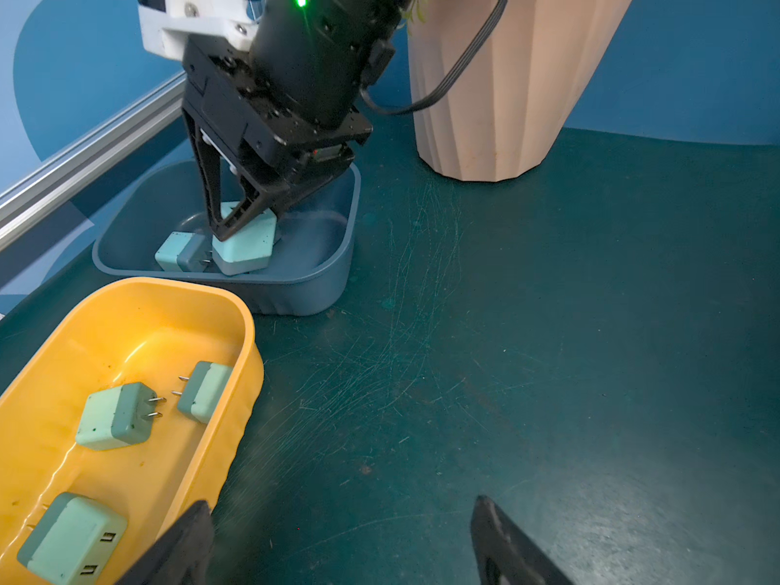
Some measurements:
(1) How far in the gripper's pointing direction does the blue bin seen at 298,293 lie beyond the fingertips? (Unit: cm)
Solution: 18.2 cm
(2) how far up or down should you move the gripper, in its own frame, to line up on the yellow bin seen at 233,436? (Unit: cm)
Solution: 8.2 cm down
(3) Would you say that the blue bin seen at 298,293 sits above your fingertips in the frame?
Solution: yes
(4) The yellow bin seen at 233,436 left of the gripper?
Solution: yes
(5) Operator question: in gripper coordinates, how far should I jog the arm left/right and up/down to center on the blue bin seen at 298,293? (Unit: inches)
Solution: 1.4 in to the left, 0.9 in down
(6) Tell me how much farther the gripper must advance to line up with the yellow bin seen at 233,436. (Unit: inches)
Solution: 3.9 in
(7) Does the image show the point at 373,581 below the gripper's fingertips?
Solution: yes
